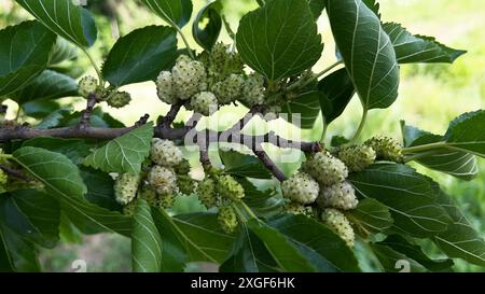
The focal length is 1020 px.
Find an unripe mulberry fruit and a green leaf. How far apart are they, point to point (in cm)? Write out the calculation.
Unripe mulberry fruit: pixel (326, 168), depth ≈ 43.7 cm
Green leaf: pixel (69, 191), depth ≈ 41.7 cm
Difference across the image ≈ 10.7 cm
Depth difference = 43.7 - 41.7 = 2.0 cm
Distance = √(difference across the image² + depth difference²) = √(10.7² + 2.0²) = 10.9 cm
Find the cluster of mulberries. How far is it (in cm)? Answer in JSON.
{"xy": [156, 179], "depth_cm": 43.9}
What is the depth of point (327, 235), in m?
0.406
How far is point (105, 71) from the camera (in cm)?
48.6
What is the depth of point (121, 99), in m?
0.482
